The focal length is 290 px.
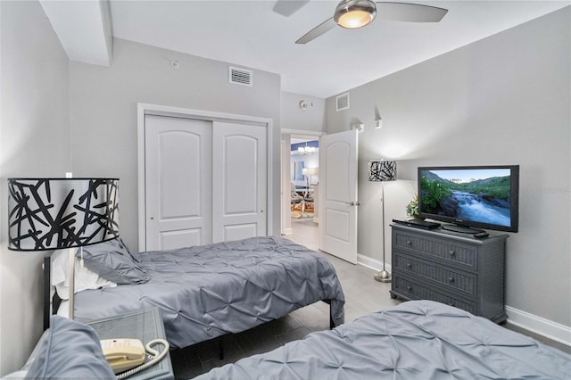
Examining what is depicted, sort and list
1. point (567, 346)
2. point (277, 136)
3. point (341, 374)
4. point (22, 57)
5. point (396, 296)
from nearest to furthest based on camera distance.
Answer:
point (341, 374) < point (22, 57) < point (567, 346) < point (396, 296) < point (277, 136)

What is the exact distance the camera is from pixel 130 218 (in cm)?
307

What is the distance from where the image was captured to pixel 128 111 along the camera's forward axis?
9.95ft

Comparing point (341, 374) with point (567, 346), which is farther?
point (567, 346)

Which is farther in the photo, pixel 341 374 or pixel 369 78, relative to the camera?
pixel 369 78

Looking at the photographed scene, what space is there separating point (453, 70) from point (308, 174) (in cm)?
823

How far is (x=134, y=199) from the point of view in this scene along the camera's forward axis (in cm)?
308

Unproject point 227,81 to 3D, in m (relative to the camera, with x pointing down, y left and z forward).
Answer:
(-1.35, 0.73, 3.56)

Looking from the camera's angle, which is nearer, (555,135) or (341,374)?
(341,374)

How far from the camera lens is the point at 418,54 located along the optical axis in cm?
327

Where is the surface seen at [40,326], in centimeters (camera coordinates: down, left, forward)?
(76, 136, 159)

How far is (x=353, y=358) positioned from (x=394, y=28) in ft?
9.13

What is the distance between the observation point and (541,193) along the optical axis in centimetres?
253

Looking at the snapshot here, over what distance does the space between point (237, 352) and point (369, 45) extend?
10.4ft

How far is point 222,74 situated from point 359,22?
2.17 m

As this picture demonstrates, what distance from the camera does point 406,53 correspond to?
3238 millimetres

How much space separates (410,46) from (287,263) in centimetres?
261

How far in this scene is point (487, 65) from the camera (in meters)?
2.86

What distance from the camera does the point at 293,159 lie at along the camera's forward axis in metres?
13.5

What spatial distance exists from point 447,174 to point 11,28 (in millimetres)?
3398

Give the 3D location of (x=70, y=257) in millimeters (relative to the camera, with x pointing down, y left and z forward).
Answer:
(299, 956, 1270)

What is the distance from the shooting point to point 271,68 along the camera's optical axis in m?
3.69

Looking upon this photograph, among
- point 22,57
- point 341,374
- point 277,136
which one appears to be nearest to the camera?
point 341,374
